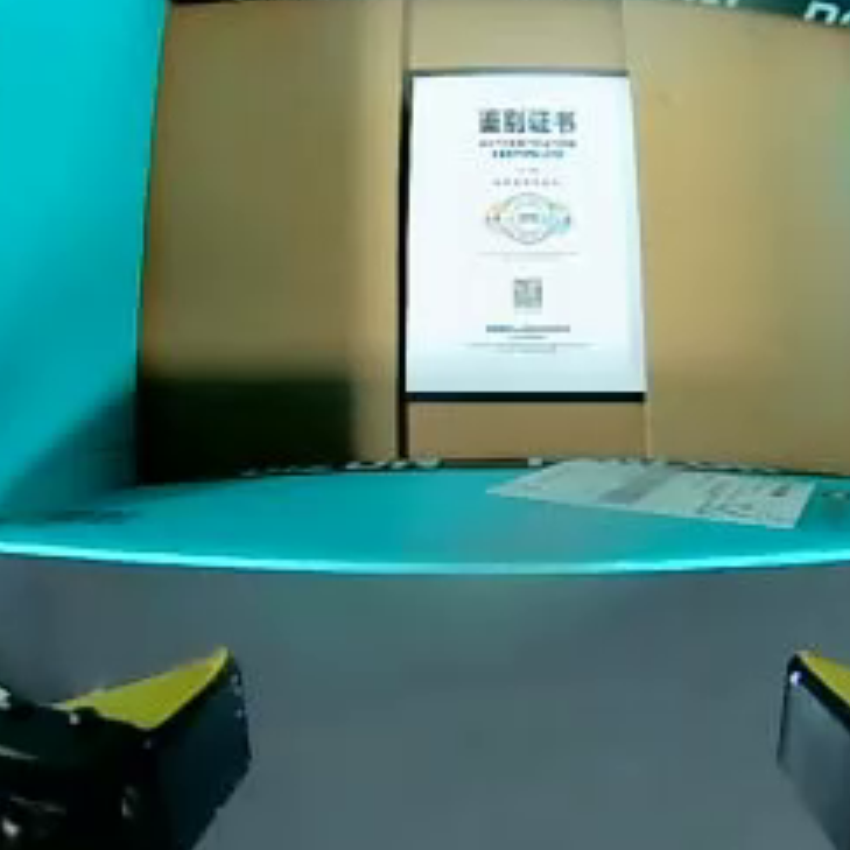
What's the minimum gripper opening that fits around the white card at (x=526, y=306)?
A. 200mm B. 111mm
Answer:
B.
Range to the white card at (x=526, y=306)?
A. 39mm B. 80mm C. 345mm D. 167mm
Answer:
C.
